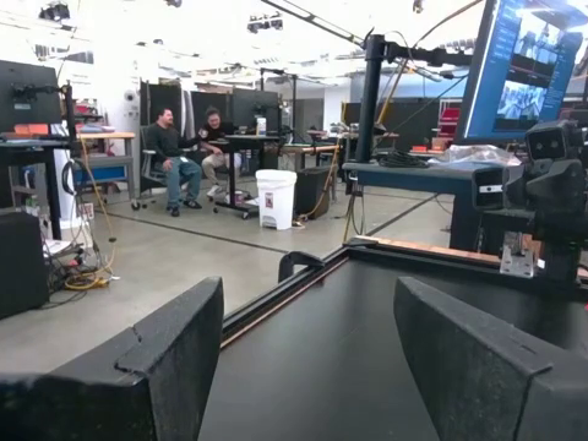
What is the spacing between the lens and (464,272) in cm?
72.1

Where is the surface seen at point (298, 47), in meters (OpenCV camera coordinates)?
(0.056, -2.498, 5.743)

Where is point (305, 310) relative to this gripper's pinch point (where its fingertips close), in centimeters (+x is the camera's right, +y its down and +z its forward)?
(1.2, 11.0, 46.6)

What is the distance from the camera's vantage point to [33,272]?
7.613ft

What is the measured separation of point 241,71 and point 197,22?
0.935 m

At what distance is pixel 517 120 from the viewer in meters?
1.051

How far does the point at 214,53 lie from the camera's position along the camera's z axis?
5915 mm

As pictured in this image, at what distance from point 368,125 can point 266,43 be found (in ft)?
16.858

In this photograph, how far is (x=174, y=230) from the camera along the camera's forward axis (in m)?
4.204

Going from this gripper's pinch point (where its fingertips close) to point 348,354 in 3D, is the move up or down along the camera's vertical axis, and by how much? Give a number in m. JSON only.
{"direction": "down", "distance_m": 0.137}

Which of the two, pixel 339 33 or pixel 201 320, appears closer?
pixel 201 320

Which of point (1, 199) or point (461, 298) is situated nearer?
point (461, 298)

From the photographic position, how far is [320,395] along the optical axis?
394 mm

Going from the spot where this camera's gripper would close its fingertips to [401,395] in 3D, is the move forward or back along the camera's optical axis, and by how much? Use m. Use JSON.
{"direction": "forward", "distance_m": 0.286}

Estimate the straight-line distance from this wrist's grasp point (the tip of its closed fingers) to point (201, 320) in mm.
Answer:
37

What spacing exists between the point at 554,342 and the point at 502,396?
1.768ft

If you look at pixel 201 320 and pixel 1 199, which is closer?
pixel 201 320

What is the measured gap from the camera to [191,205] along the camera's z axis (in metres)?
5.248

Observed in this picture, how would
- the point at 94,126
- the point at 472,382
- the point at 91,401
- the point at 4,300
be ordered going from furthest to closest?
1. the point at 94,126
2. the point at 4,300
3. the point at 472,382
4. the point at 91,401

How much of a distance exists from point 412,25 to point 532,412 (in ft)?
19.317

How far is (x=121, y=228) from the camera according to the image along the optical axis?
4.250 meters

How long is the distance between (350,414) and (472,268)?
0.447 m

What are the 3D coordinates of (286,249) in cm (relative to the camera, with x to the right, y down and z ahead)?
(-7.8, 26.6, 367.1)

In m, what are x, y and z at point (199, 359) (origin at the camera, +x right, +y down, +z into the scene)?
(-0.020, 0.029, 0.081)

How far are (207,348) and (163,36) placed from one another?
6.578 meters

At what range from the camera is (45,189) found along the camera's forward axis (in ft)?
10.464

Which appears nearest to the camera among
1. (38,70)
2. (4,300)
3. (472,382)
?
(472,382)
